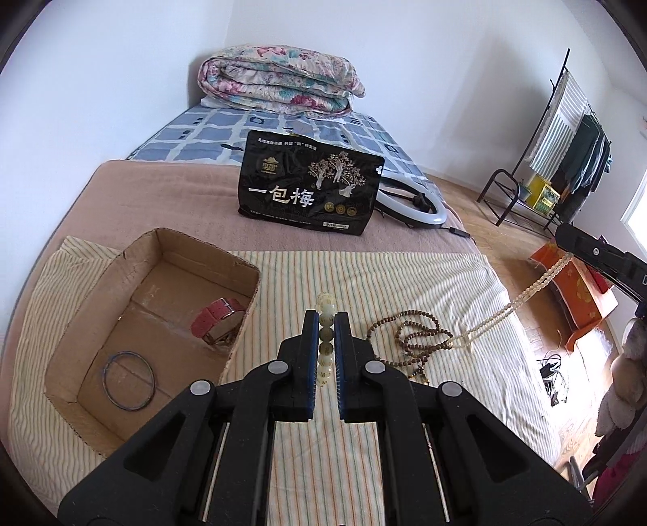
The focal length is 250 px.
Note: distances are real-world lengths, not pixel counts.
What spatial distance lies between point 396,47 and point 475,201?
134.9 cm

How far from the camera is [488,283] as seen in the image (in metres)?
0.47

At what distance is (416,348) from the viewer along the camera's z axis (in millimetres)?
316

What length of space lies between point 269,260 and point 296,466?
28.0 cm

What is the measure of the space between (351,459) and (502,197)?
254.3 cm

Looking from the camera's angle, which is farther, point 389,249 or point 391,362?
point 389,249

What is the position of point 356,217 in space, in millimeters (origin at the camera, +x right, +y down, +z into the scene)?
(57, -67, 434)

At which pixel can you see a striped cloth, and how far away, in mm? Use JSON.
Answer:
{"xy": [324, 465], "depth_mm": 190}

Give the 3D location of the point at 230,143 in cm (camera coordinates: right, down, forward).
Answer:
(-27.2, -32.4, 63.2)

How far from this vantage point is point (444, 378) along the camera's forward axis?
29.5 centimetres

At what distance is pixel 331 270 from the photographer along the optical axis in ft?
1.26

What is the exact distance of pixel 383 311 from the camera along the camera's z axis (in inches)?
13.92

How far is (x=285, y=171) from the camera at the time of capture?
15.37 inches

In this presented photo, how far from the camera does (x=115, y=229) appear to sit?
12.35 inches

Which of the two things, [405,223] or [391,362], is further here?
[405,223]

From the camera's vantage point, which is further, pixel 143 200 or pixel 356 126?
pixel 356 126

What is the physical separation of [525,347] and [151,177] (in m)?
0.88

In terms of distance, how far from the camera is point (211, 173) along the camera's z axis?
0.48 metres
